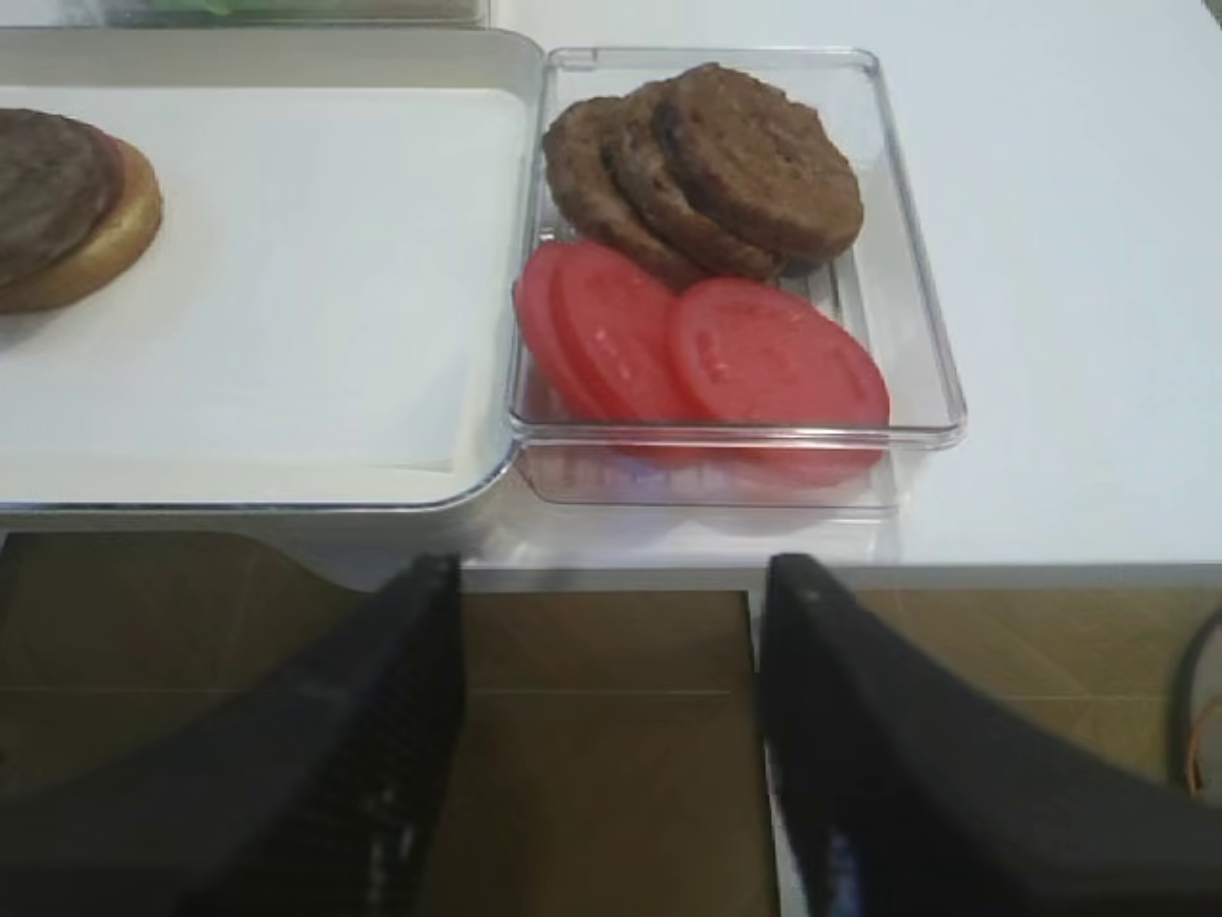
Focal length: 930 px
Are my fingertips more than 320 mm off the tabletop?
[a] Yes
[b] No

[b]

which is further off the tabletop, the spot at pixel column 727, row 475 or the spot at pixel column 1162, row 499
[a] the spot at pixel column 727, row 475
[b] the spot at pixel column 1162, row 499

[a]

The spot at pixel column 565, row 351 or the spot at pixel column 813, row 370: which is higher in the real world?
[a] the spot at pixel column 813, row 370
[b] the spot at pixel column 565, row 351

[b]

